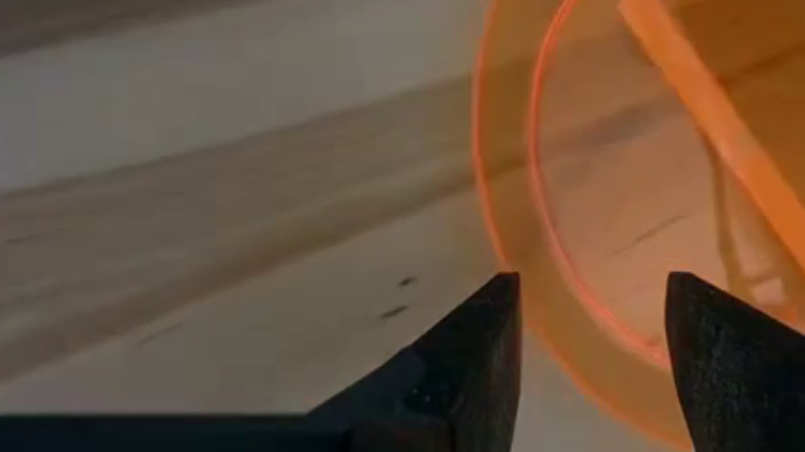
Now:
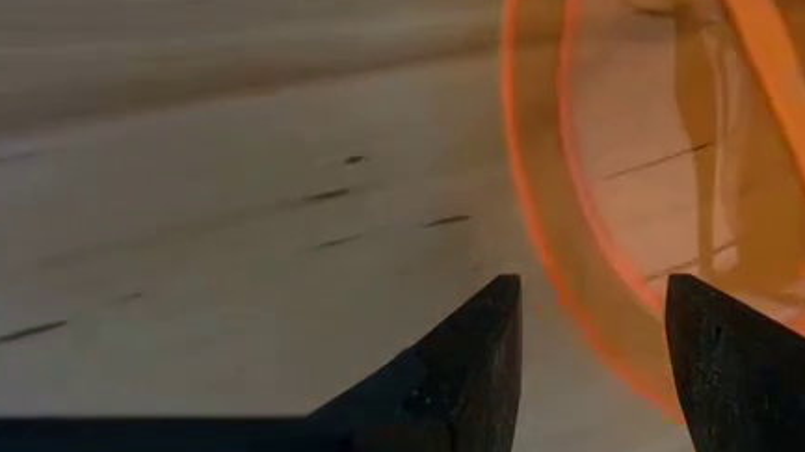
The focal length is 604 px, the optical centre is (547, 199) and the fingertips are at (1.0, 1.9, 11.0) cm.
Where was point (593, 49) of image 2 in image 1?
[571, 159]
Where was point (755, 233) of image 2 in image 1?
[740, 284]
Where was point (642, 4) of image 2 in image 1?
[607, 112]
